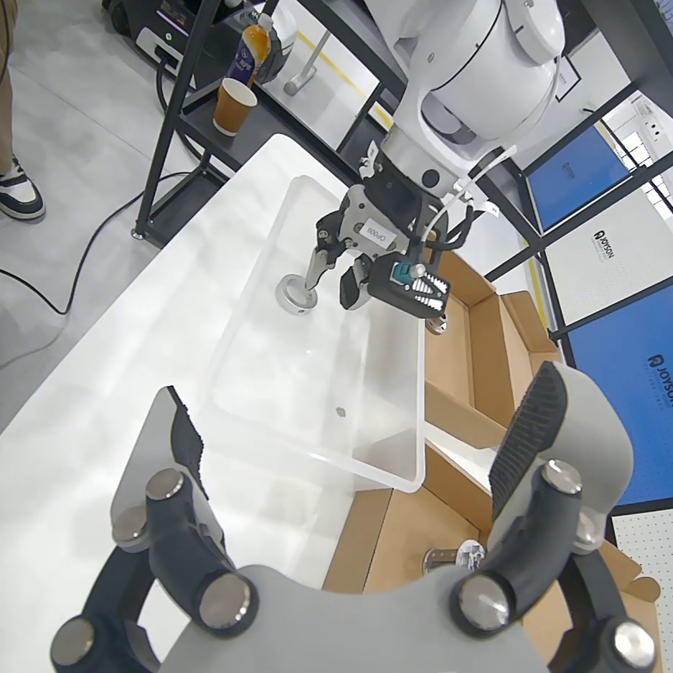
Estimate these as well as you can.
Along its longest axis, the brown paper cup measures 4 in.
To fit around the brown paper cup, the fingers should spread 3 in.
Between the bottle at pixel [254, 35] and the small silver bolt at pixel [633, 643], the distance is 42 in.
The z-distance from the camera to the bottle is 29 in.
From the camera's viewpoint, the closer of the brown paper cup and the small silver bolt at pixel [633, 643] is the small silver bolt.
